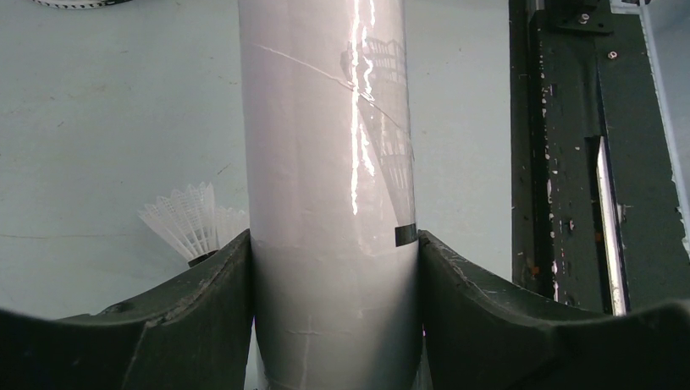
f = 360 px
### Find the distance between the surface at (x=545, y=189) and the camera. Give it in cm. Use a full sentence.
The photo places the surface at (x=545, y=189) at a depth of 34.7 centimeters.

### Please tell me the depth of the surface at (x=647, y=220) as seen from the camera. Give it in cm. Use a full sentence.
The surface at (x=647, y=220) is at a depth of 33.1 centimeters.

### Distance from camera to the surface at (x=70, y=269): does it exceed 19 centimeters?
yes

### Using depth, how far is the surface at (x=545, y=189) from the surface at (x=494, y=323) (cm)? Use a full sentence.
The vector from the surface at (x=545, y=189) to the surface at (x=494, y=323) has a length of 32.3 centimeters.

### How far does the surface at (x=675, y=141) lie from the point of view of this shot (cm)? Use a full sentence.
The surface at (x=675, y=141) sits 36.2 centimeters from the camera.

### Please report the distance between the lens and the surface at (x=494, y=323). Give it in cm. Use a full sentence.
Judging by eye, the surface at (x=494, y=323) is 7.0 centimeters from the camera.

### For this image, determine the depth of the surface at (x=535, y=249). Give it in cm. Use a full sentence.
The distance between the lens and the surface at (x=535, y=249) is 33.1 centimeters.

